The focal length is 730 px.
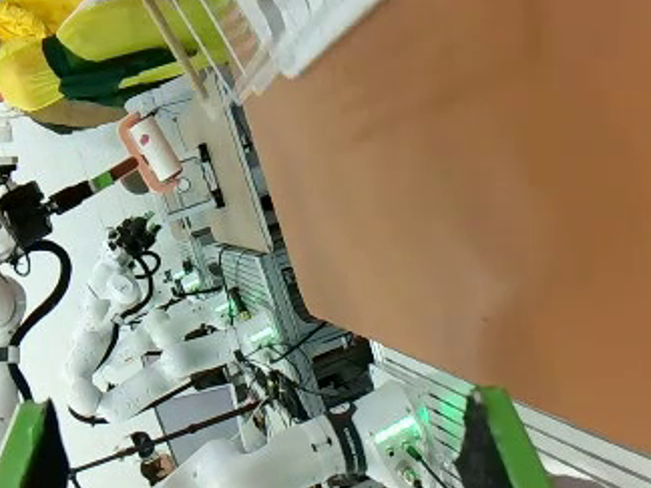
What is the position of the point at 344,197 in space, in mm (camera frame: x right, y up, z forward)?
(27, 64, 1008)

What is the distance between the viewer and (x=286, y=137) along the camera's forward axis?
1182 millimetres

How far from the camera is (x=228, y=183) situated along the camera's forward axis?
2617mm

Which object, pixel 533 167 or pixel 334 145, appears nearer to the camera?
pixel 533 167

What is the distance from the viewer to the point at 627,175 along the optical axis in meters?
0.46

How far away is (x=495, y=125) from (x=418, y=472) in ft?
2.66

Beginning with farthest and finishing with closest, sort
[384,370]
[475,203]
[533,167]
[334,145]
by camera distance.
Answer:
[384,370] → [334,145] → [475,203] → [533,167]

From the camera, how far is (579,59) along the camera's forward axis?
0.46 meters

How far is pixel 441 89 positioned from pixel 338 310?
62.0 centimetres

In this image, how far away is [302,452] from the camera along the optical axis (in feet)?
4.00

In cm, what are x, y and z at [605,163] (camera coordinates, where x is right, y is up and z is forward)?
(19.3, 5.4, 47.3)

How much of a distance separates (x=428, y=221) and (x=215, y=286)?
294.8cm

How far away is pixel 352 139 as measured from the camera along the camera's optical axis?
906mm

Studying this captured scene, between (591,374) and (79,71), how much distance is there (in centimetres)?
241.6

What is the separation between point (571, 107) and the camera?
1.607 ft

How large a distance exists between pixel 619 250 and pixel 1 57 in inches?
99.07

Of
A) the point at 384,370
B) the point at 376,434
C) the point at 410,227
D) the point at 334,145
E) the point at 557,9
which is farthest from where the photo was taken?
the point at 384,370

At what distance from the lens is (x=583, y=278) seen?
21.24 inches

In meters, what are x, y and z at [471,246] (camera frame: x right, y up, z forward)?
(0.143, -0.002, 0.705)

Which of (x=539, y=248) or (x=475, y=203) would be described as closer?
(x=539, y=248)

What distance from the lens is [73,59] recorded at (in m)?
2.54

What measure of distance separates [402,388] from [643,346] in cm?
80.2
